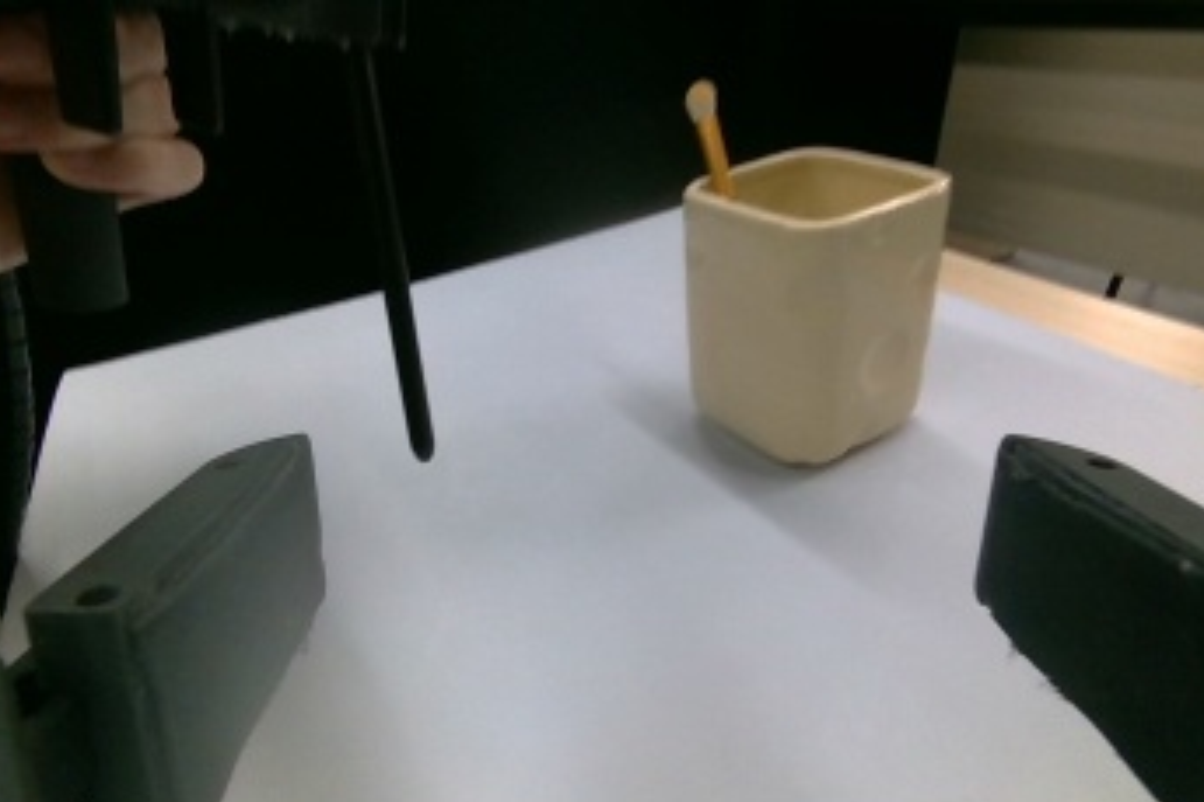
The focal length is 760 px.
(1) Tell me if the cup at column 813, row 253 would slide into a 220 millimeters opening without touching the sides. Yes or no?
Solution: yes
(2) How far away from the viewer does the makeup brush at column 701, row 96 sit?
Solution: 310 millimeters
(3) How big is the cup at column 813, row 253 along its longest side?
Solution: 138 millimeters
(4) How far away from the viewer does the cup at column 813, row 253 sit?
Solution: 265 millimeters
